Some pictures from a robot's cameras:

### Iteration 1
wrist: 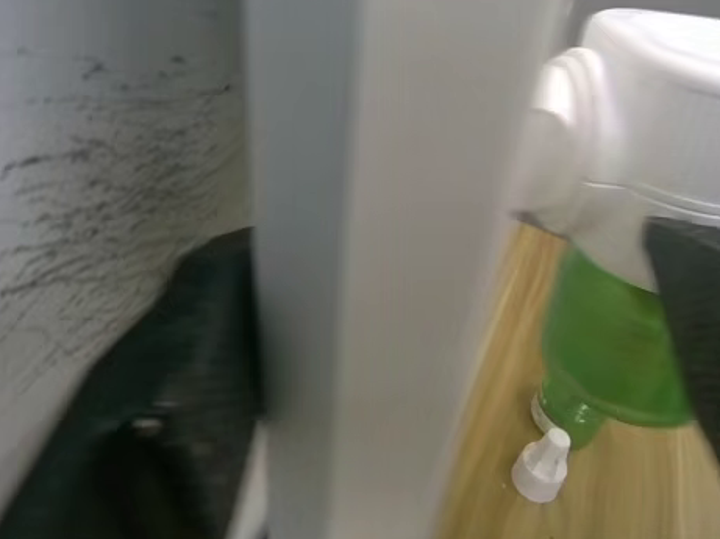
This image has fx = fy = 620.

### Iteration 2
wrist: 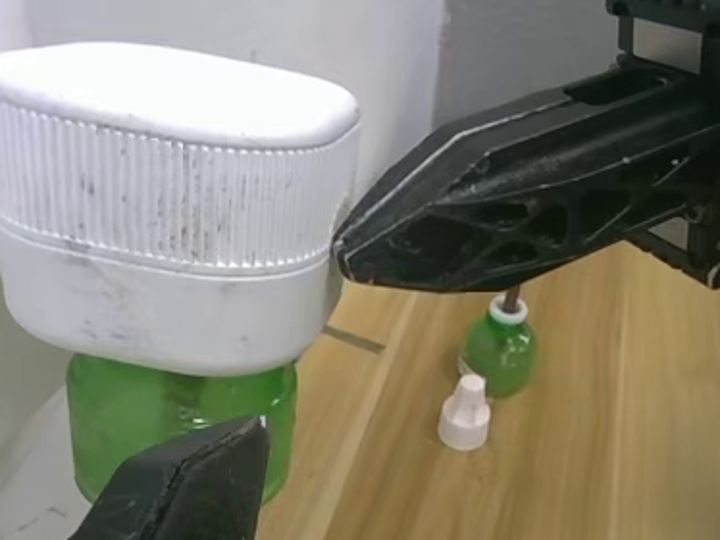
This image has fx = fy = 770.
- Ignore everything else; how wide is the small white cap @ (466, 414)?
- around 1.0 inches
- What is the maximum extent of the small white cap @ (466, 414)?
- around 1.7 inches
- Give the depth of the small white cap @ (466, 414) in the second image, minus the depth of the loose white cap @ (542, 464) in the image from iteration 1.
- 2.4 inches
